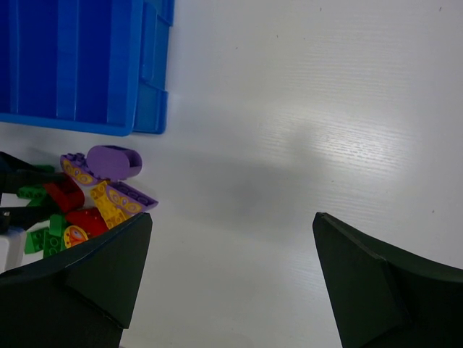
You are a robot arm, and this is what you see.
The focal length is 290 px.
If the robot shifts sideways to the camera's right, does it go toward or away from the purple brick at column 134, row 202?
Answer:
away from
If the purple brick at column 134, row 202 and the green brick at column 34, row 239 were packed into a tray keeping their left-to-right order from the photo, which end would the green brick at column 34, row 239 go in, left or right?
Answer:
left
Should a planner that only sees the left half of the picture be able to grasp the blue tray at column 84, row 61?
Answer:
yes
